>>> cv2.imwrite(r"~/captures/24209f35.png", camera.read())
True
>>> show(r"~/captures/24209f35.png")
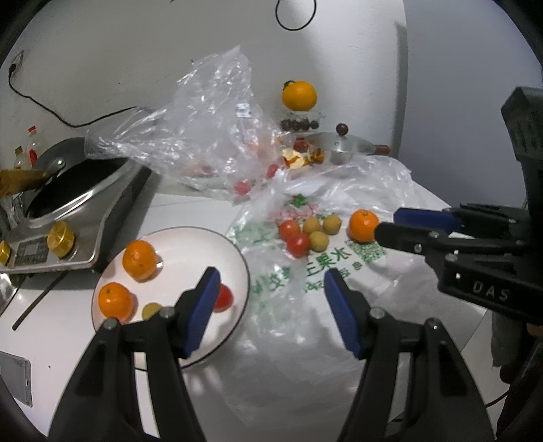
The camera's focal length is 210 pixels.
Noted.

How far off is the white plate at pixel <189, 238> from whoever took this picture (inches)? Around 9.5 inches
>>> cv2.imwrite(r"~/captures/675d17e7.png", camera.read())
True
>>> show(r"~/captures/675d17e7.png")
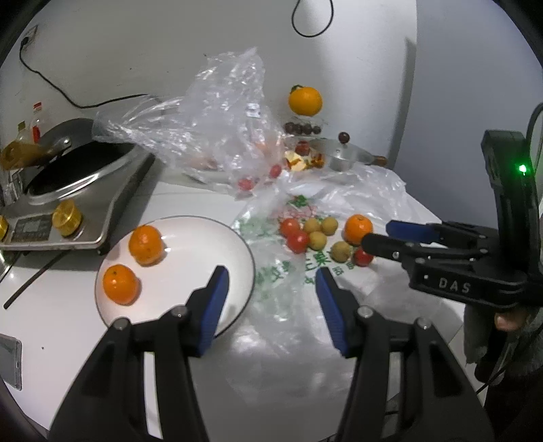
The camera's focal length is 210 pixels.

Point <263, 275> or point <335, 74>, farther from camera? Point <335, 74>
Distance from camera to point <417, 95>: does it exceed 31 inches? No
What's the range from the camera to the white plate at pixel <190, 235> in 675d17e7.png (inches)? Around 9.9 inches
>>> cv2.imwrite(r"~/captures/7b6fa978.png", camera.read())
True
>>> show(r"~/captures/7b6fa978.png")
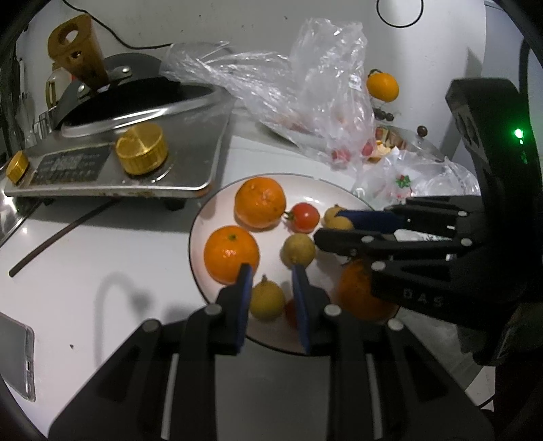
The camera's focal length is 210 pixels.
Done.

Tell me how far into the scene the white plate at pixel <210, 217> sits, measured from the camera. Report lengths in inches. Around 6.6 inches
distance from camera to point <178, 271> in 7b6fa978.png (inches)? Around 6.0 inches
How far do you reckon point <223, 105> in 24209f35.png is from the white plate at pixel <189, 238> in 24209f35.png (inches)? Around 8.8 inches
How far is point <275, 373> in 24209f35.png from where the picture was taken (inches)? Around 5.3 inches
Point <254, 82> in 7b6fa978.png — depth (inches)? Around 12.1 inches
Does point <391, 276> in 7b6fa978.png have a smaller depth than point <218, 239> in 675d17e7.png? Yes
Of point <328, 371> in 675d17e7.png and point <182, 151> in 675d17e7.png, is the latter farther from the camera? Yes
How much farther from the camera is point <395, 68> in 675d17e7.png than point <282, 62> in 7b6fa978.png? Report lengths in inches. 10.8 inches
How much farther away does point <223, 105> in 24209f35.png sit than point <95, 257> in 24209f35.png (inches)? Around 5.8 inches
